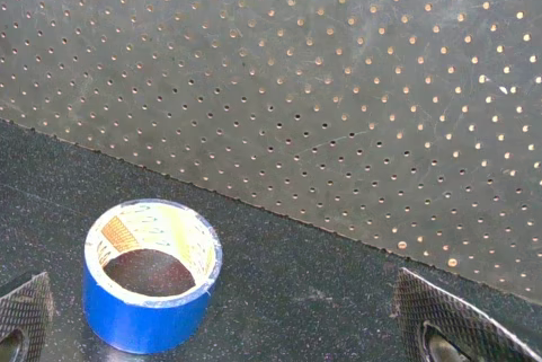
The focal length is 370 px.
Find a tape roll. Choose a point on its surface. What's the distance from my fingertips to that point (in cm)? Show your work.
Where the fingertips would meet: pixel (224, 276), depth ≈ 9.9 cm
Tape roll: pixel (143, 323), depth ≈ 21.2 cm
Ahead = object depth - fingertip depth = 21.2 - 9.9 = 11.3 cm
Right of the fingertips ≈ -4.6 cm
Down from the fingertips ≈ 6.2 cm
Distance = √(ahead² + right² + down²) = √(11.3² + (-4.6)² + 6.2²) = 13.7 cm
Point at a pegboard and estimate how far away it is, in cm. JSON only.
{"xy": [364, 104], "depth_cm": 32.0}
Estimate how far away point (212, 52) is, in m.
0.327
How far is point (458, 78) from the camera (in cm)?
29.7
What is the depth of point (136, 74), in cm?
34.9
